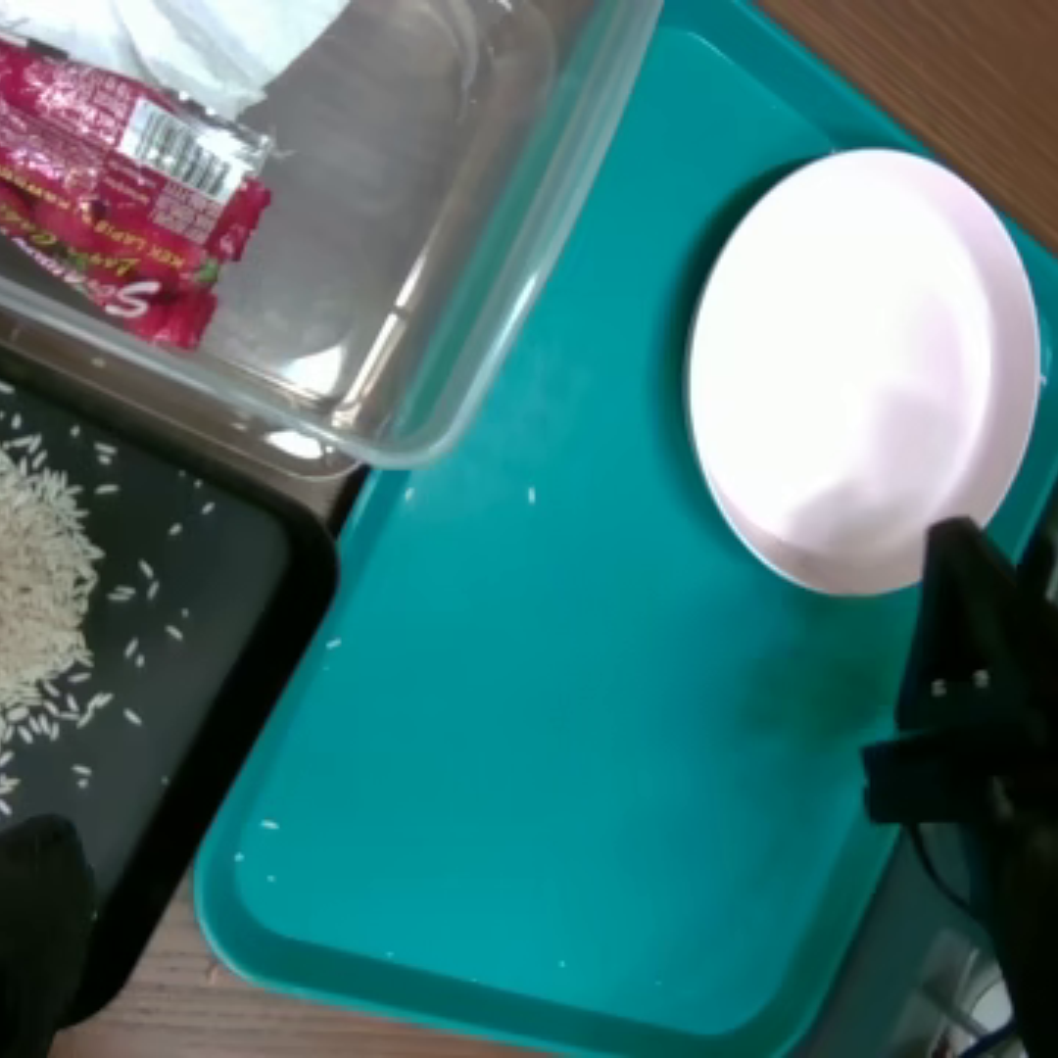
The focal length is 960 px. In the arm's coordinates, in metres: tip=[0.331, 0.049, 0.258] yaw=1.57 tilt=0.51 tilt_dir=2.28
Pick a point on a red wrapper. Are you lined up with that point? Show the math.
Red wrapper: at (107, 177)
Spot straight below the gripper: (256, 534)
Offset right in the image ≈ -0.043 m
Offset up in the image ≈ 0.110 m
Image right, in the arm's axes = (cos(yaw), sin(yaw)) = (cos(1.57), sin(1.57)) = (0.001, 1.000)
Image up, in the arm's axes = (-sin(yaw), cos(yaw)) = (-1.000, 0.001)
Move = offset right × image right + offset up × image up = -0.043 × (0.001, 1.000) + 0.110 × (-1.000, 0.001) = (-0.110, -0.043) m
Target = tip + move = (0.331, 0.049) + (-0.110, -0.043) = (0.221, 0.006) m
Distance to move = √((-0.110)² + (-0.043)²) = 0.118 m
Lined up (within 0.02 m)? 0.118 ≥ 0.02, so no
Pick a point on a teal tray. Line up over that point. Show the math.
Teal tray: at (542, 853)
Spot straight below the gripper: (256, 534)
Offset right in the image ≈ 0.110 m
Offset up in the image ≈ -0.140 m
Image right, in the arm's axes = (cos(yaw), sin(yaw)) = (cos(1.57), sin(1.57)) = (0.001, 1.000)
Image up, in the arm's axes = (-sin(yaw), cos(yaw)) = (-1.000, 0.001)
Move = offset right × image right + offset up × image up = 0.110 × (0.001, 1.000) + (-0.140) × (-1.000, 0.001) = (0.140, 0.110) m
Target = tip + move = (0.331, 0.049) + (0.140, 0.110) = (0.471, 0.159) m
Distance to move = √(0.140² + 0.110²) = 0.178 m
Lined up already (within 0.02 m)? 0.178 ≥ 0.02, so no
